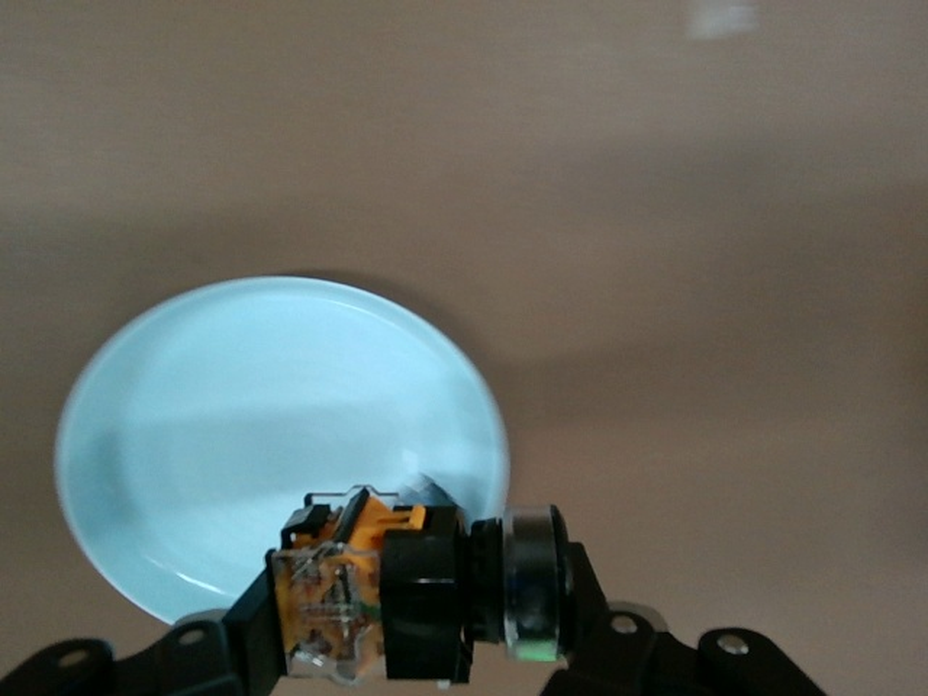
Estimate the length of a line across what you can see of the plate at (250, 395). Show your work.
True size ≈ 17.8 cm
Edges: (60, 499), (468, 361)
Size in pixels = √((468 − 60)² + (499 − 361)²) = 431 px
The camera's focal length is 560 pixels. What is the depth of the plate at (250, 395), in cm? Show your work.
Depth = focal length × true size / size in pixels = 560 × 17.8 / 431 = 23.1 cm
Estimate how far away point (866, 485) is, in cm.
32.8
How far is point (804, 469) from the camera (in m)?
0.32
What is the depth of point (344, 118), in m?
0.22
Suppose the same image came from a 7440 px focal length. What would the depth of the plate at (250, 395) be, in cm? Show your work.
Depth = focal length × true size / size in pixels = 7440 × 17.8 / 431 = 307.3 cm
